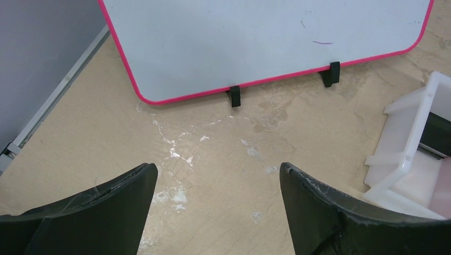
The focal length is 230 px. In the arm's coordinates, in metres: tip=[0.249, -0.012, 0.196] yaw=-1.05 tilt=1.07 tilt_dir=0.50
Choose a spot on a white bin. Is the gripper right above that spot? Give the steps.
White bin: at (392, 195)
Where the gripper would land: (217, 177)
Error right in the image ≈ 0.223 m
Error up in the image ≈ -0.024 m
Image right, in the arm's axes = (cos(yaw), sin(yaw)) = (cos(-1.05), sin(-1.05)) = (0.498, -0.867)
Image up, in the arm's axes = (-sin(yaw), cos(yaw)) = (0.867, 0.498)
Move = error right × image right + error up × image up = 0.223 × (0.498, -0.867) + (-0.024) × (0.867, 0.498) = (0.090, -0.205) m
Goal = tip + move = (0.249, -0.012) + (0.090, -0.205) = (0.339, -0.217) m
Distance to move = √(0.090² + (-0.205)²) = 0.224 m
Lined up (within 0.02 m)? 0.224 ≥ 0.02, so no
